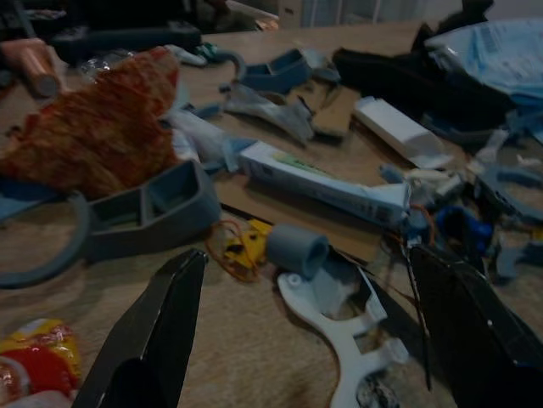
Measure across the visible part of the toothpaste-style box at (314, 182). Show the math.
Actual size ≈ 12.7 cm
Edges: (239, 159), (406, 210)
Size in pixels = sqrt((406 - 239)^2 + (210 - 159)^2) = 175 px
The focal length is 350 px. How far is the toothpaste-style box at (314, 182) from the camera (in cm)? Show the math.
Depth = focal length * actual size / size in pixels = 350 * 12.7 / 175 = 25.4 cm
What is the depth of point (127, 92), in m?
0.251
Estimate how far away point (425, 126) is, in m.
0.366
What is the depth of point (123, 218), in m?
0.248
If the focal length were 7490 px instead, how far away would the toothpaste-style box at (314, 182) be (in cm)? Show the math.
Depth = focal length * actual size / size in pixels = 7490 * 12.7 / 175 = 543.6 cm
